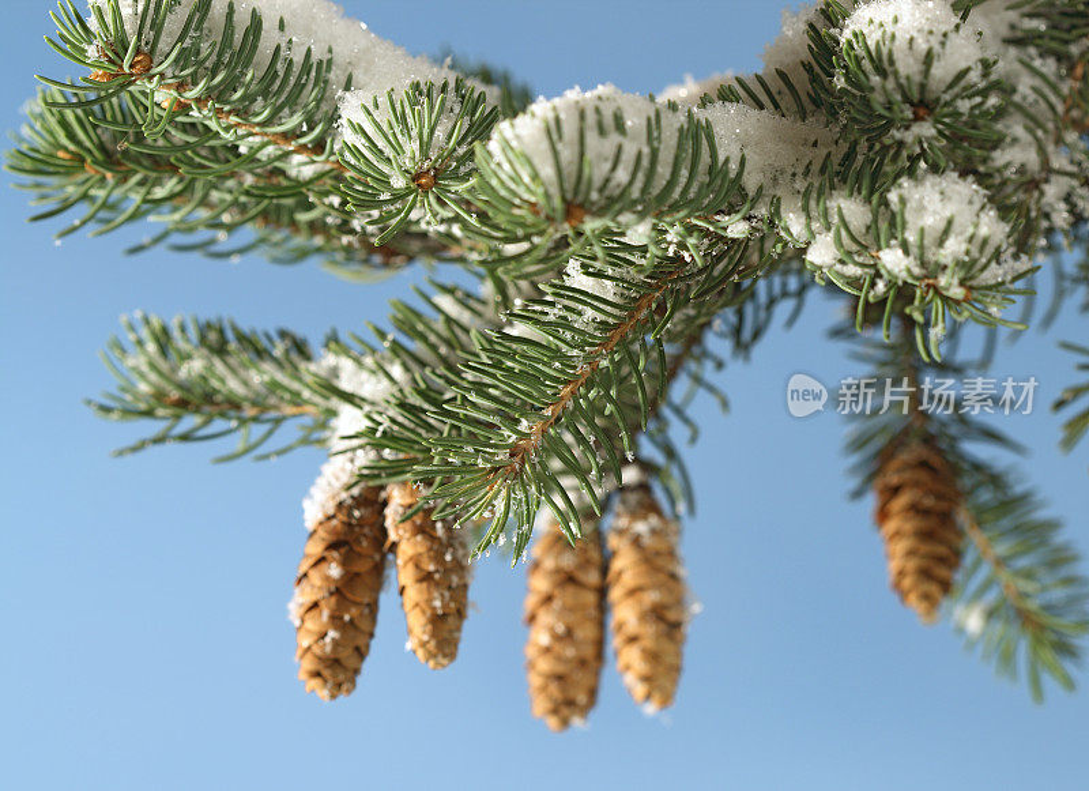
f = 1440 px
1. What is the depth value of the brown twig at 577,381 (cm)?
Depth: 24.1 centimetres.
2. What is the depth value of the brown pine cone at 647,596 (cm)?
Depth: 33.4 centimetres.
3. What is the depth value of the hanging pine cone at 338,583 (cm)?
Depth: 27.7 centimetres.
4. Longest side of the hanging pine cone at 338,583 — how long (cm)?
Approximately 4.5 centimetres.
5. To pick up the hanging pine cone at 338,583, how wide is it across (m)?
I'd put it at 0.016 metres.
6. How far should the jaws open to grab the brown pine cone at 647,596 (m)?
Best guess: 0.017 metres.
